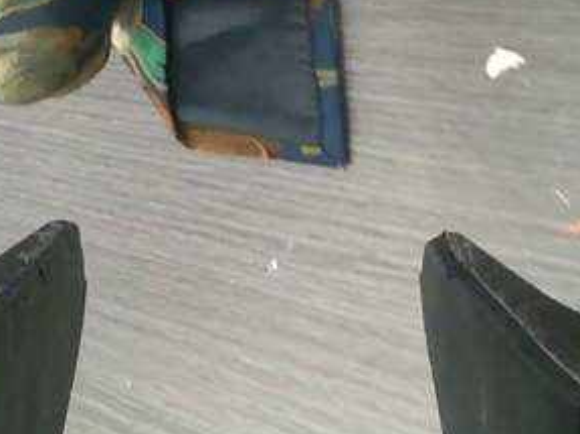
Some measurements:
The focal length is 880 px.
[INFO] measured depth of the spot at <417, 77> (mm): 237
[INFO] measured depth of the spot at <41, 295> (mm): 124
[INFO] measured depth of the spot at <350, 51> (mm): 246
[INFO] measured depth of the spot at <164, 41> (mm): 270
